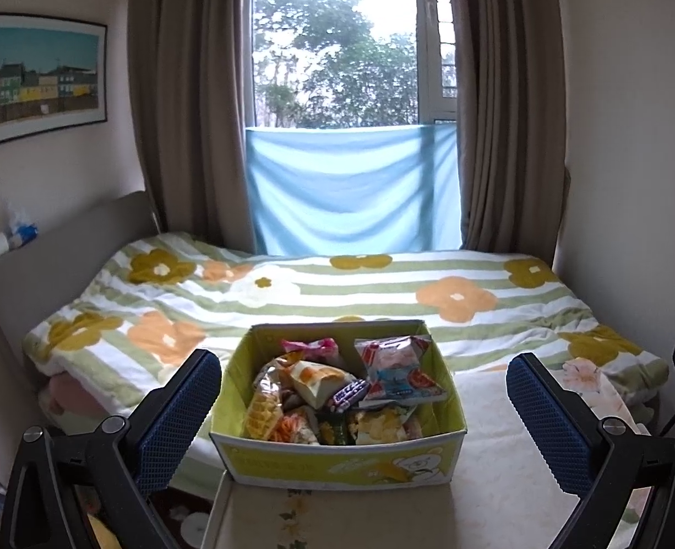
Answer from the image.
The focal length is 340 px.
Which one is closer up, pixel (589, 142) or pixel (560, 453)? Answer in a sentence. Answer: Of pixel (589, 142) and pixel (560, 453), the one in front from the camera's view is pixel (560, 453).
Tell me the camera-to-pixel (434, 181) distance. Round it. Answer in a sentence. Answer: Seen from the camera, pixel (434, 181) lies at a depth of 64 inches.
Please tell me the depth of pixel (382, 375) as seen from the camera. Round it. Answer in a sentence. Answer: From where the picture was taken, pixel (382, 375) is about 18 inches away.
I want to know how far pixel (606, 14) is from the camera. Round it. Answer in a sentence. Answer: From the lens, pixel (606, 14) is about 27 inches away.
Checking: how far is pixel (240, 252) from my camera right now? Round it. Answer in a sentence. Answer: The z-distance from the camera to pixel (240, 252) is 68 inches.
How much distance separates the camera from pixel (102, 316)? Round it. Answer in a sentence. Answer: Pixel (102, 316) sits 40 inches from the camera.
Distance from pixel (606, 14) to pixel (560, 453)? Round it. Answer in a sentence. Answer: A straight line from pixel (560, 453) to pixel (606, 14) would be 62 inches long.
